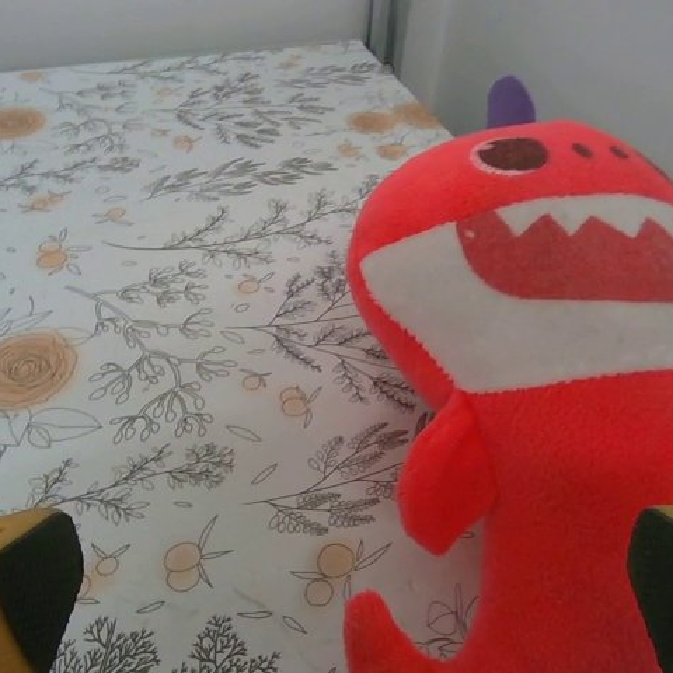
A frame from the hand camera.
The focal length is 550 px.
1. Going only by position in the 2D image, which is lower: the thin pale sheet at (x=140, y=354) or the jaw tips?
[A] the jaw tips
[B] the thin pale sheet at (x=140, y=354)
[A]
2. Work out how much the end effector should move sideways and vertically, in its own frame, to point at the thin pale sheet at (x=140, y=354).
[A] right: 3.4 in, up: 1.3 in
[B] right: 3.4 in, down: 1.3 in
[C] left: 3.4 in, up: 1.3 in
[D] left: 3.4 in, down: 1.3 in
[D]
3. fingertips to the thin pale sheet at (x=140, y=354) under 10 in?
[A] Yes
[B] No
[A]
